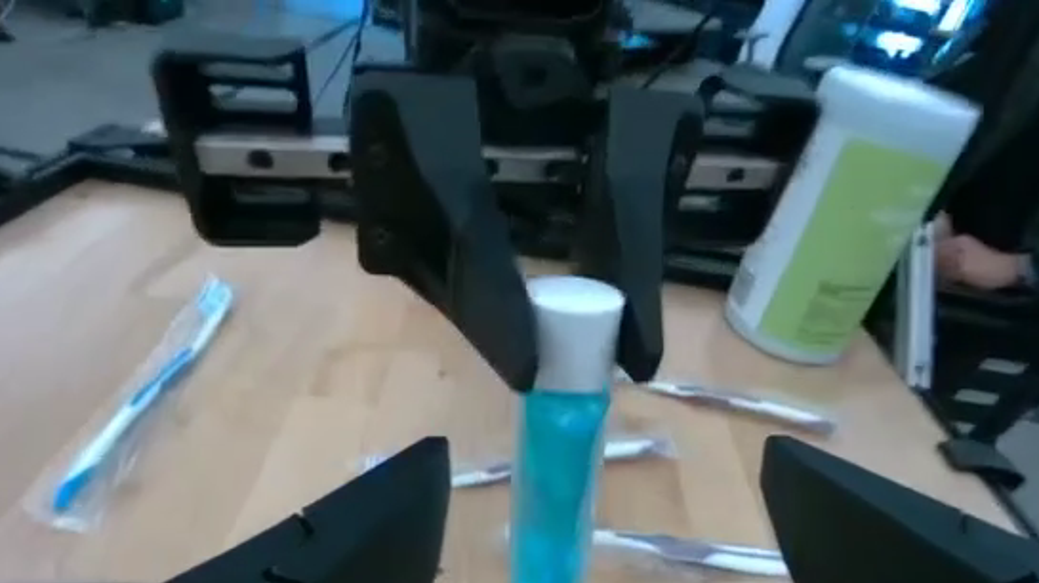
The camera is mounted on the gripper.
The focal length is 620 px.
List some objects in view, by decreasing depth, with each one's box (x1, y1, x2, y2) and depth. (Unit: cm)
wrapped toothbrush: [618, 372, 837, 436], 43.7 cm
wrapped toothbrush: [362, 432, 677, 488], 37.5 cm
wrapped toothbrush: [593, 530, 789, 577], 32.1 cm
wrapped toothbrush: [31, 276, 234, 532], 28.2 cm

